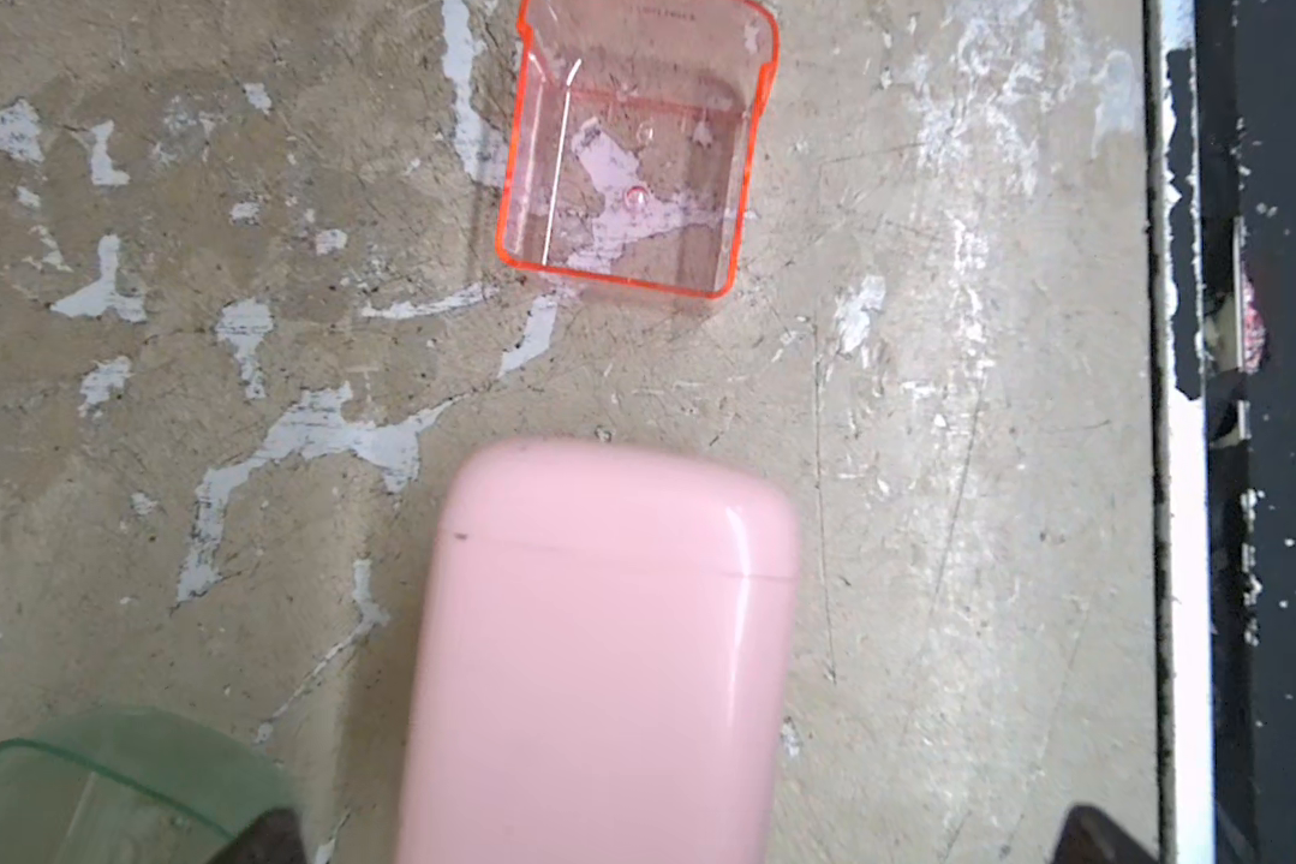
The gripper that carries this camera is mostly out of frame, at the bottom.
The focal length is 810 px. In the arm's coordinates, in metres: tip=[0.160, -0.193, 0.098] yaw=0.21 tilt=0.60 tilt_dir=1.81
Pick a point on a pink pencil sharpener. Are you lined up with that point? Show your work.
Pink pencil sharpener: pixel (599, 701)
Where the gripper would land if it went straight down: (690, 815)
Error right in the picture: about -0.012 m
Error up in the picture: about 0.014 m
Picture right, in the arm's axes = (cos(yaw), sin(yaw)) = (cos(0.21), sin(0.21)) = (0.978, 0.208)
Picture up, in the arm's axes = (-sin(yaw), cos(yaw)) = (-0.208, 0.978)
Move = error right * picture right + error up * picture up = -0.012 * (0.978, 0.208) + 0.014 * (-0.208, 0.978) = (-0.015, 0.011) m
New position = tip + move = (0.160, -0.193) + (-0.015, 0.011) = (0.145, -0.182) m
Length of the move = sqrt((-0.015)^2 + 0.011^2) = 0.019 m
Lined up (within 0.02 m)? 0.019 < 0.02, so yes
